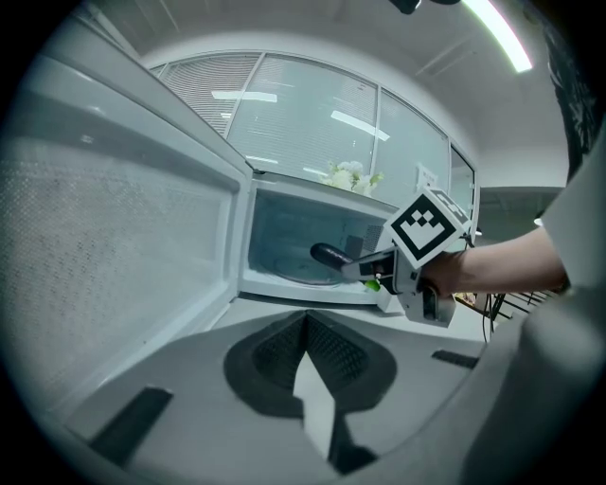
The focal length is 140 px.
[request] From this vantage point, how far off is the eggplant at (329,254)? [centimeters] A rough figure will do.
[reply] ~28 cm.
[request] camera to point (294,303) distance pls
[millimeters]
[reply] ~301 mm.
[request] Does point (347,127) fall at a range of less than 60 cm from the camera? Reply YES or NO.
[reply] NO.
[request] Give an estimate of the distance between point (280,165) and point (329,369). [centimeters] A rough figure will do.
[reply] ~101 cm.
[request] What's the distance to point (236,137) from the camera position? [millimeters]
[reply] ~792 mm.
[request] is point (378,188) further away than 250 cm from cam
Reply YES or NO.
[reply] NO.
